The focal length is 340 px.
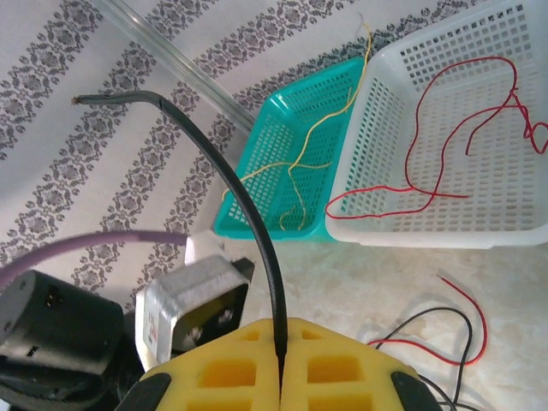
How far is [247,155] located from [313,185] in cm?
15.2

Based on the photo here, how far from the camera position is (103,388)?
221 millimetres

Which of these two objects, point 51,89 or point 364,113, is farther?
point 51,89

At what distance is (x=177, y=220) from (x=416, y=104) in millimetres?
595

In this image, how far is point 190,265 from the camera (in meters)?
0.15

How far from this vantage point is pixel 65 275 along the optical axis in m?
0.68

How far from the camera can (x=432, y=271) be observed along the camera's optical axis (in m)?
0.44

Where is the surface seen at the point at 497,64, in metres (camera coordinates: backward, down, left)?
(-0.489, -0.212, -0.328)

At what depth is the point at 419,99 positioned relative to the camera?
1.887ft

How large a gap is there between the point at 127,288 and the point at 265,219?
355 mm

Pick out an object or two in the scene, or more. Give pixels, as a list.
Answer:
- black cable (231, 180)
- red cable (428, 163)

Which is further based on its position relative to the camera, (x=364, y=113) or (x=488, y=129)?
(x=364, y=113)

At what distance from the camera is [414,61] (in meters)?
0.54

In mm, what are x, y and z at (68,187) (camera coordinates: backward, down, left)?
(-680, -45, 420)

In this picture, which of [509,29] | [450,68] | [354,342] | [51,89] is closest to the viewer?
[354,342]

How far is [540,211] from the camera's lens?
0.38 metres

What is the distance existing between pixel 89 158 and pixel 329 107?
51.7 cm

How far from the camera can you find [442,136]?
0.51 metres
